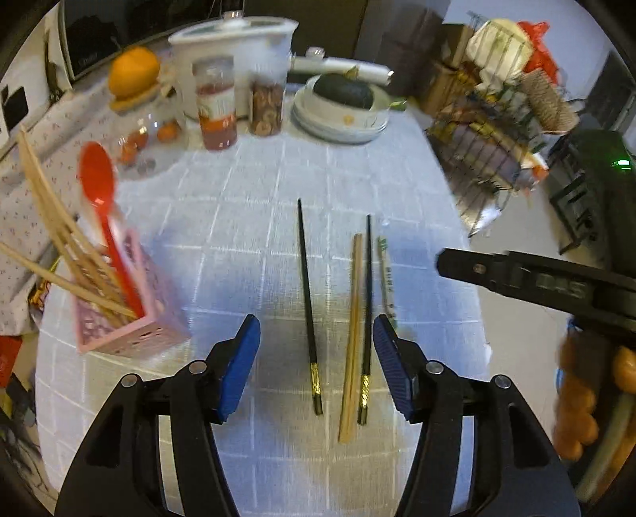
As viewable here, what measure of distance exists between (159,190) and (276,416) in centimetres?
32.0

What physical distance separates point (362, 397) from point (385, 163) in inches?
13.54

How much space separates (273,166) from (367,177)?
0.141 metres

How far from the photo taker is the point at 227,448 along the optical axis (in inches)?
6.52

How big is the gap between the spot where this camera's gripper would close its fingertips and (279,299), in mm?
121

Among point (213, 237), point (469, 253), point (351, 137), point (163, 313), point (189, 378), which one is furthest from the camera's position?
point (351, 137)

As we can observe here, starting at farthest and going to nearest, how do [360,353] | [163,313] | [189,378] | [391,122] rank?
[391,122] → [360,353] → [163,313] → [189,378]

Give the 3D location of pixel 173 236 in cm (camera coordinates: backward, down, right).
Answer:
(-25.7, -2.9, -17.4)

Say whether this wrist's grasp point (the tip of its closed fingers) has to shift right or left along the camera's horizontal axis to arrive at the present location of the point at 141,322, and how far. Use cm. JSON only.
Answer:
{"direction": "left", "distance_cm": 11.2}

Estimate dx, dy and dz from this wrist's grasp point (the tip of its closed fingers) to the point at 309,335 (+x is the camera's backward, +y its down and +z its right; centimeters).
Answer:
(-10.1, 3.8, -0.8)

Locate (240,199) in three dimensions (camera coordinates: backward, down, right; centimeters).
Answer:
(-29.5, -7.7, -9.8)

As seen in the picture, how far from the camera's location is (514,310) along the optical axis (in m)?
0.682

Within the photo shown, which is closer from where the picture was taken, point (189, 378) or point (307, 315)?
point (189, 378)

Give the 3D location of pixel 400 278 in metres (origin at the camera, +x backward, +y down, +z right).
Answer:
(-0.278, 0.022, 0.098)

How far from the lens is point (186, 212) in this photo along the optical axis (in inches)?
10.80

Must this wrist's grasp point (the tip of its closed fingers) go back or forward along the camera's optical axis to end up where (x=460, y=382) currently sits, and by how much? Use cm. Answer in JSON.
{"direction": "back", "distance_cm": 6.5}

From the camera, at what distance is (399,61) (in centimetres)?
74.4

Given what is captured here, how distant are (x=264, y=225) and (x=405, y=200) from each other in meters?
0.208

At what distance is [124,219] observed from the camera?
0.254 metres

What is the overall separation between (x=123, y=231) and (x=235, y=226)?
0.482 feet

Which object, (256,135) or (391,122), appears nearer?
(256,135)

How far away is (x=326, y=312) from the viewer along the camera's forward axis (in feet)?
0.807

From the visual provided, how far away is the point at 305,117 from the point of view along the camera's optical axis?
0.350 metres

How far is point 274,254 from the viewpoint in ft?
0.878

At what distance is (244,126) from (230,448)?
18.14 inches

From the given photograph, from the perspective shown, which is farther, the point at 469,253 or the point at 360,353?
the point at 360,353

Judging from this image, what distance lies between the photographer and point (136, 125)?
0.235m
